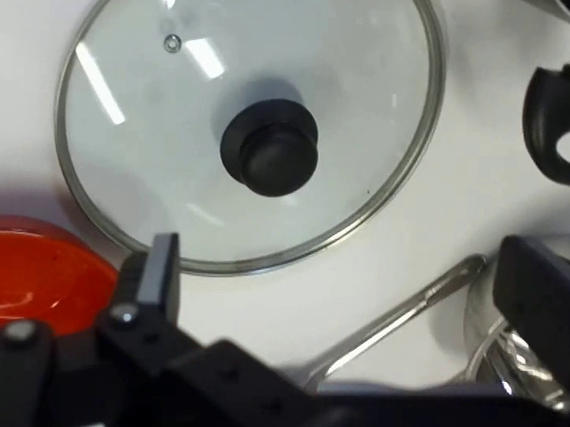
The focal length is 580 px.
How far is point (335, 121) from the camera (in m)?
0.386
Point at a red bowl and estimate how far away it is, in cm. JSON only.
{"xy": [7, 269], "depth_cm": 39.0}
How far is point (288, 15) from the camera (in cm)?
33.5
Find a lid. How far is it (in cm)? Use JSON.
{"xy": [253, 84], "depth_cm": 35.5}
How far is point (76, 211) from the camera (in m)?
0.380
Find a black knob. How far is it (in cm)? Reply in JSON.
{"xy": [270, 135], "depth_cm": 31.9}
